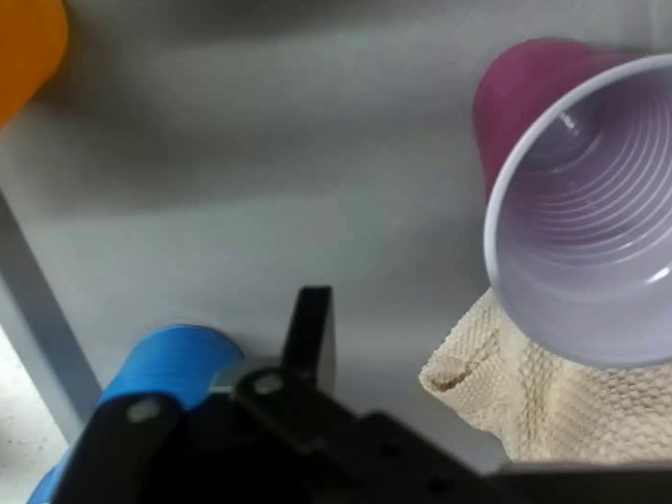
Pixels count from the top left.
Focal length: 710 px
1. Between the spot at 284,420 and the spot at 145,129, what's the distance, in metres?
approx 0.215 m
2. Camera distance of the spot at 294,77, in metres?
Looks like 0.285 m.
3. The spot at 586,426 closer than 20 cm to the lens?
No
